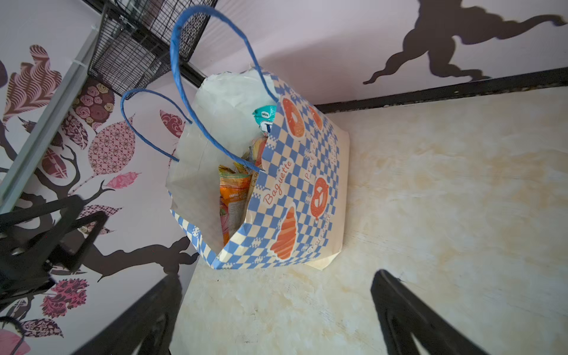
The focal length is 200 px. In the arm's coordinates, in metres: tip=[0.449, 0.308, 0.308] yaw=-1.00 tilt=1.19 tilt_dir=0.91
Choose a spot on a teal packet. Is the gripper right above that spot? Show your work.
Teal packet: at (265, 114)
Where the gripper would land: (408, 307)
Error right in the image ~ -0.105 m
Error up in the image ~ 0.268 m
Image right, in the arm's axes = (cos(yaw), sin(yaw)) = (cos(-1.00), sin(-1.00)) = (0.540, -0.841)
Image up, in the arm's axes = (-sin(yaw), cos(yaw)) = (0.841, 0.540)
Move = error right * image right + error up * image up = -0.105 * (0.540, -0.841) + 0.268 * (0.841, 0.540) = (0.169, 0.233) m
Target = tip + move = (0.449, 0.308) + (0.169, 0.233) = (0.618, 0.541) m
Length of the move = sqrt(0.169**2 + 0.233**2) = 0.288 m
Lined up (within 0.02 m)? 0.288 >= 0.02, so no
